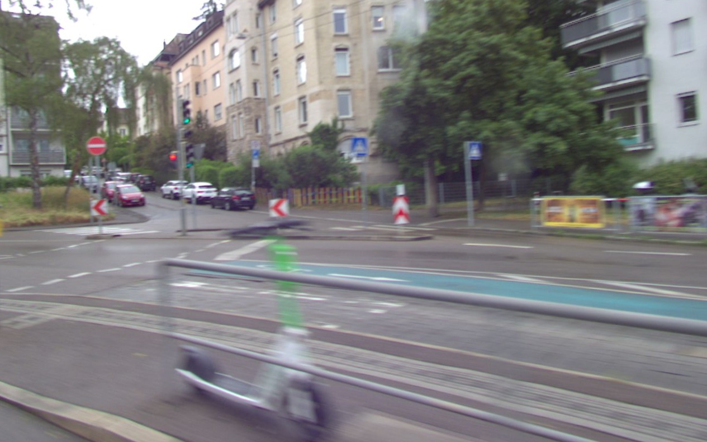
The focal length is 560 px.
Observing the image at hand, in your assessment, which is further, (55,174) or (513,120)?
(55,174)

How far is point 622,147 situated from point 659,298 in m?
16.9

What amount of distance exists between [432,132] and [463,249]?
1046 centimetres

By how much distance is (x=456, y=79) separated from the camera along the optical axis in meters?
22.6

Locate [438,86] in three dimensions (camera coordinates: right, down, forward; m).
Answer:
(3.36, -5.29, 22.98)

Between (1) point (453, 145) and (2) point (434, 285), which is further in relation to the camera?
(1) point (453, 145)

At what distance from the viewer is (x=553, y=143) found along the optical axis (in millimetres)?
21606

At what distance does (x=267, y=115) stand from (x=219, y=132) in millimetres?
11261

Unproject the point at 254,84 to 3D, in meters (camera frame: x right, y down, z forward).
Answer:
(-9.03, -12.01, 49.41)

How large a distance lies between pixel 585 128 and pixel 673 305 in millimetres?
17390

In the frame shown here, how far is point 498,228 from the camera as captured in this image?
787 inches

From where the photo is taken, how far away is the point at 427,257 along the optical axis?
41.8 ft

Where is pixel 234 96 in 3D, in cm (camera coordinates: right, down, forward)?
(-1115, -1131, 5070)

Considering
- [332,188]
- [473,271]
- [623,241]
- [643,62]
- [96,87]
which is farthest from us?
[332,188]

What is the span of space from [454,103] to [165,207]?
78.7 feet

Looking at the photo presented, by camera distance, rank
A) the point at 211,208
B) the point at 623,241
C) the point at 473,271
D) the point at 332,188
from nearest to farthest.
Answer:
the point at 473,271
the point at 623,241
the point at 211,208
the point at 332,188

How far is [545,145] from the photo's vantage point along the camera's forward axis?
22.0 metres

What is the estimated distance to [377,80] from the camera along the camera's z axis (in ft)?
141

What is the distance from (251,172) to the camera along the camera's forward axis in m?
41.4

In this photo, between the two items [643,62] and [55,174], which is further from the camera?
[55,174]

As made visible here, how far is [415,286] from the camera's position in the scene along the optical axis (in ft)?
30.1

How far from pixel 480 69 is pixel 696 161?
1079 centimetres

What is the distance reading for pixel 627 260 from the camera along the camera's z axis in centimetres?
1222
